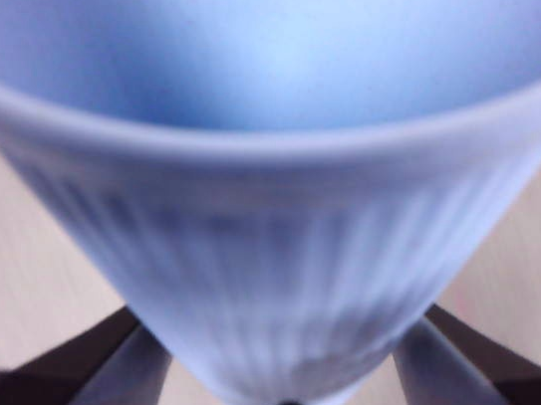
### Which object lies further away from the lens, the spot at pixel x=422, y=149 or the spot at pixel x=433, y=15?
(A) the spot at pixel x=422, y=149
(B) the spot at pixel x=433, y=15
(B) the spot at pixel x=433, y=15

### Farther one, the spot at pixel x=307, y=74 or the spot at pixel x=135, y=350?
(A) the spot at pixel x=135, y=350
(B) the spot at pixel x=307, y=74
(B) the spot at pixel x=307, y=74

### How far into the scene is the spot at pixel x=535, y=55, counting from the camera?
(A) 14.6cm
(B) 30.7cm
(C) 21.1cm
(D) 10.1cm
(D) 10.1cm

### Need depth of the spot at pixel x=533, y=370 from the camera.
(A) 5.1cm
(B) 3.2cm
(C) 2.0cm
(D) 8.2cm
(D) 8.2cm

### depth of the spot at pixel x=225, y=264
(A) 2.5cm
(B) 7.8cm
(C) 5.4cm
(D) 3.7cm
(B) 7.8cm

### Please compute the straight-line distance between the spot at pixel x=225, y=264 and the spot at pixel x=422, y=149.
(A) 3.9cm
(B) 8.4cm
(A) 3.9cm

